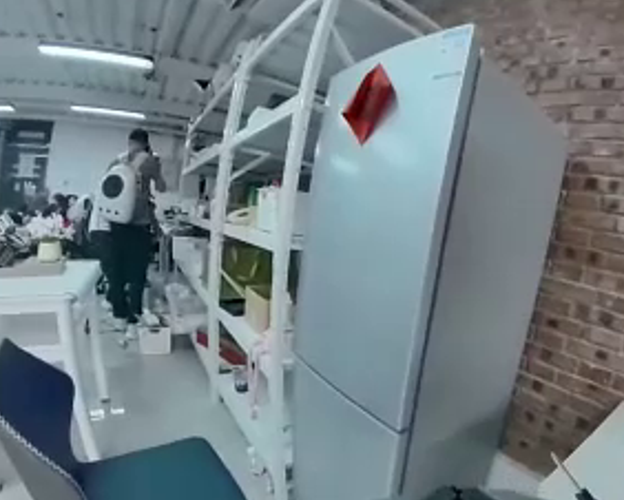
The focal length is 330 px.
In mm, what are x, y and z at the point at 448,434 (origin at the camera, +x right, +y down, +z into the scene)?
(325, 477, 725)

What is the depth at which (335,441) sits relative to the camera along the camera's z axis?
2.744ft

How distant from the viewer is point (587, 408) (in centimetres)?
69.0

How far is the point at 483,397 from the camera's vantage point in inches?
31.04

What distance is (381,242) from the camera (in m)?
0.715

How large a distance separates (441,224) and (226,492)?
2.688ft

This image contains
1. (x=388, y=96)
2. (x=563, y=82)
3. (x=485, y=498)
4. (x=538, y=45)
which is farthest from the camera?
(x=538, y=45)

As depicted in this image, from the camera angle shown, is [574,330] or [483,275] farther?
[574,330]

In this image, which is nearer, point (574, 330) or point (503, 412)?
point (574, 330)

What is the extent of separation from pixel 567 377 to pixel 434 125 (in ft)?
2.798

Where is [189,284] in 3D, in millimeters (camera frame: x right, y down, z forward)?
(-946, 238, 2714)

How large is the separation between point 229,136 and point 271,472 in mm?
1604

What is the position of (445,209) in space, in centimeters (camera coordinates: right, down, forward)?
(24.5, -8.5, 60.7)

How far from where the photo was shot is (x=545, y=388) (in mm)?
830

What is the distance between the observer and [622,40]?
28.62 inches

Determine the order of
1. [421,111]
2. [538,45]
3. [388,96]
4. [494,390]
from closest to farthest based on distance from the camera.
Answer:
[421,111] < [388,96] < [494,390] < [538,45]

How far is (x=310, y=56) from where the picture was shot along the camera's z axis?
102.7cm

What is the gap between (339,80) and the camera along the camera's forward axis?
950 mm

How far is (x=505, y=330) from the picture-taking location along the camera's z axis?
2.590ft

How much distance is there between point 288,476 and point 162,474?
1.751 ft

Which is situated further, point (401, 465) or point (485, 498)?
point (401, 465)

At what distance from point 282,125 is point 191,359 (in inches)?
76.07

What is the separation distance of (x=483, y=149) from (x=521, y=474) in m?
1.085
